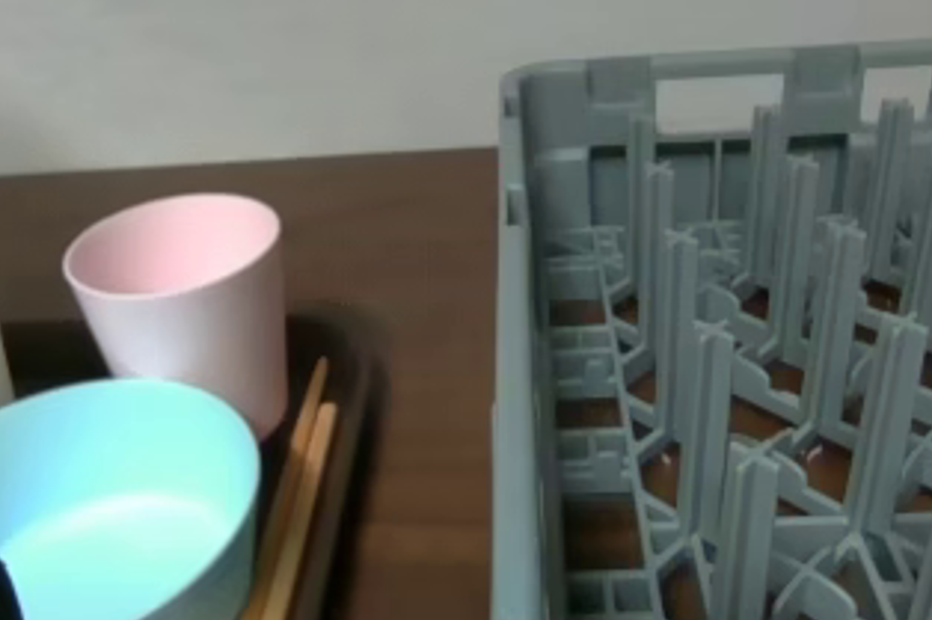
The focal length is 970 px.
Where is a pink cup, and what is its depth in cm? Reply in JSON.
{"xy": [212, 238], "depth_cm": 37.5}
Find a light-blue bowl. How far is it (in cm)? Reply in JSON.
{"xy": [87, 485], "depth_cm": 33.4}
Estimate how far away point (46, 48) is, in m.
0.604
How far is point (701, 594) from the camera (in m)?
0.290
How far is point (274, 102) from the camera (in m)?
0.617
